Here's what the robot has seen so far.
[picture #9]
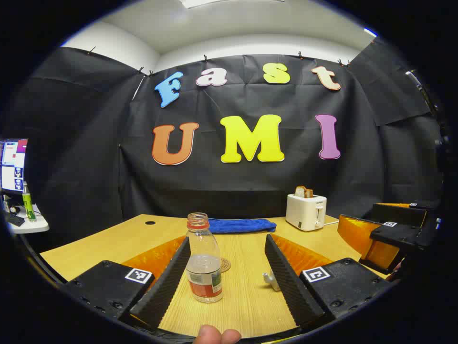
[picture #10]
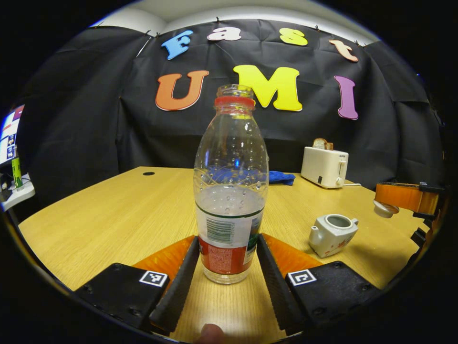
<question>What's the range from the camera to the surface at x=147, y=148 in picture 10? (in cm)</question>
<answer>68.0 cm</answer>
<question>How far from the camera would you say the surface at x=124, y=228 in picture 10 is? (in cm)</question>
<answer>20.2 cm</answer>
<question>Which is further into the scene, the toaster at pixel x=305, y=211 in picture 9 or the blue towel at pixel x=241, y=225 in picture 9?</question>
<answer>the blue towel</answer>
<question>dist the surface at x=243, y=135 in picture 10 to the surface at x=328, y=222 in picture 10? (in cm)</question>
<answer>17.0 cm</answer>
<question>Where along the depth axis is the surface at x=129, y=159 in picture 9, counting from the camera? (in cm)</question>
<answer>79.1 cm</answer>
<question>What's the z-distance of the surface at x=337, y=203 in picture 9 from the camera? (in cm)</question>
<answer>69.6 cm</answer>
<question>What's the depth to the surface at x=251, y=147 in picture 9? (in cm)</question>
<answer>74.7 cm</answer>
